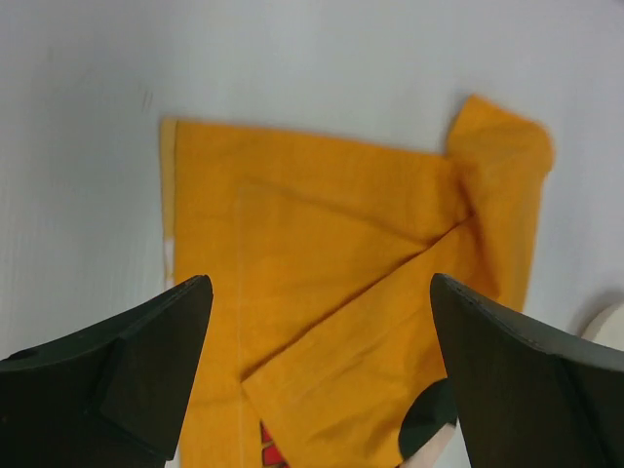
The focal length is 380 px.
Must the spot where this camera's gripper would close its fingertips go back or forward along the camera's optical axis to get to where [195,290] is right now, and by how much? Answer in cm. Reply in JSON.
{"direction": "back", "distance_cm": 1.9}

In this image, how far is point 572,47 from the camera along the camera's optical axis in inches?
16.47

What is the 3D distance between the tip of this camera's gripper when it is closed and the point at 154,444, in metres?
0.08

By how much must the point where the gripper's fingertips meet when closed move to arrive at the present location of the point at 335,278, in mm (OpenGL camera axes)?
(15, -18, -177)

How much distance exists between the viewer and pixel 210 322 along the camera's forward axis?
0.937 ft

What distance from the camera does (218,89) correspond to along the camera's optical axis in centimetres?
26.8

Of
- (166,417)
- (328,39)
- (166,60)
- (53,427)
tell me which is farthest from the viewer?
(328,39)

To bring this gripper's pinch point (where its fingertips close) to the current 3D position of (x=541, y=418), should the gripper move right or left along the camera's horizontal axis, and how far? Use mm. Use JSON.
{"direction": "right", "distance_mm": 43}

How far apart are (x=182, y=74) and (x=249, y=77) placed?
46mm

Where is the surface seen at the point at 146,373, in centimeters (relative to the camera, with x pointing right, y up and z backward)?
(-4.3, -3.5, -9.5)

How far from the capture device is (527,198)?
0.38 meters

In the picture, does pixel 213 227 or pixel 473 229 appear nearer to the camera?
pixel 213 227

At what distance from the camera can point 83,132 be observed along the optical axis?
237 millimetres

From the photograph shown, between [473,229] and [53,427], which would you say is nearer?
[53,427]

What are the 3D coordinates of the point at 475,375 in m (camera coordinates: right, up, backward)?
(0.044, -0.039, -0.105)

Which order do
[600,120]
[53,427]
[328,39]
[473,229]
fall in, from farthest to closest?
[600,120] > [473,229] > [328,39] > [53,427]

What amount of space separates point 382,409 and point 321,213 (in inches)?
7.73

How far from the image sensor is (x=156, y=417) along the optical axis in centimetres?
10.1

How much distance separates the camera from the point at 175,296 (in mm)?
116

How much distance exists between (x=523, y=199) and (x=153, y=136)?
0.35 meters

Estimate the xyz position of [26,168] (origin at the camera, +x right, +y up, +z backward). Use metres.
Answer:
(-0.176, 0.040, -0.228)

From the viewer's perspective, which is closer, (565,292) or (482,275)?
(482,275)

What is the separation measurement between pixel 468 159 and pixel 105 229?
0.32m

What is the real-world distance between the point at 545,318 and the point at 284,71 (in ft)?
1.36

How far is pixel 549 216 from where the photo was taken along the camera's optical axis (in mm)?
438

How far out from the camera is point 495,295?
36.9 cm

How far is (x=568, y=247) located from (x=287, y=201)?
0.37 metres
